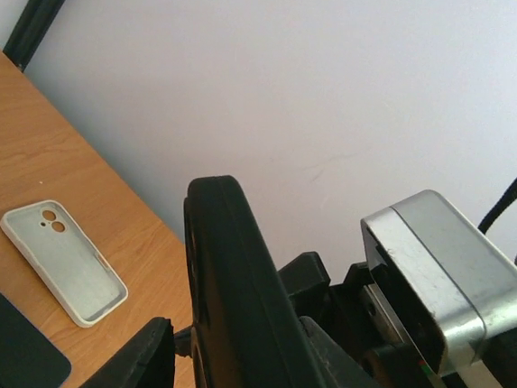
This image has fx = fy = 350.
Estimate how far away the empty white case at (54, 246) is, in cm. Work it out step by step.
Actual span ≈ 15.3 cm
Edges: (24, 207), (107, 313)
Span in pixels = √((107 - 24)² + (313 - 207)²) = 135 px
Depth = focal length · actual span / span in pixels = 350 · 15.3 / 135 = 39.7 cm
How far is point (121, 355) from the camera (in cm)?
7.0
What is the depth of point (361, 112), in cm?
48.3
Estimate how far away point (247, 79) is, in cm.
51.0
